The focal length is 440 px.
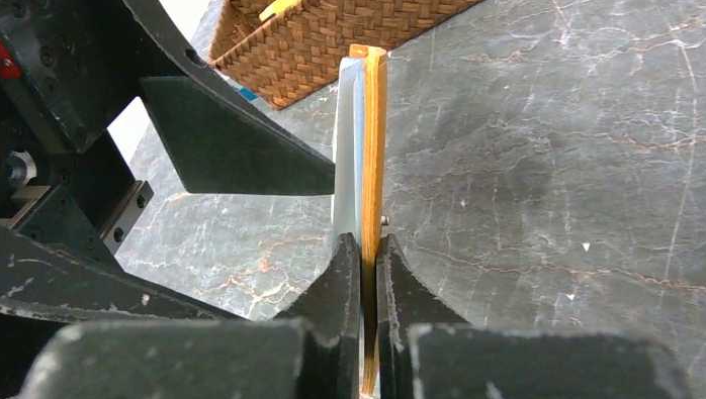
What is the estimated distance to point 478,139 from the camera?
0.256m

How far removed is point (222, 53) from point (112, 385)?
0.415 m

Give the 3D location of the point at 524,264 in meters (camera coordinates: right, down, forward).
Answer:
(0.084, 0.032, 0.211)

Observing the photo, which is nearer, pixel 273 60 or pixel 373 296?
pixel 373 296

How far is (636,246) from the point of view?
179 mm

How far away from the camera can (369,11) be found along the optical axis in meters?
0.311

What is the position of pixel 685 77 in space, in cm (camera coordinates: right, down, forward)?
(15.1, -5.6, 18.9)

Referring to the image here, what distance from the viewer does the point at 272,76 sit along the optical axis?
0.388 m

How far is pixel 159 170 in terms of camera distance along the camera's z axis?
607 millimetres

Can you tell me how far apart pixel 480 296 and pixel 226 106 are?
151 millimetres

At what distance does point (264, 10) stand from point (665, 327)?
415 mm

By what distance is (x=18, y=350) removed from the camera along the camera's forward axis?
0.399 ft

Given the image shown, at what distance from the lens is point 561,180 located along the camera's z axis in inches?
8.34

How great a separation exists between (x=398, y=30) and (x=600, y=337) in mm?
323

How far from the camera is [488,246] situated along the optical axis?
227 millimetres

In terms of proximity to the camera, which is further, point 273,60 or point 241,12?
point 241,12

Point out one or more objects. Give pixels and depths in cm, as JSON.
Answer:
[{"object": "table", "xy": [516, 172], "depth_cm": 23.1}]

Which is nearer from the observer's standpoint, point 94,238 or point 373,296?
point 373,296
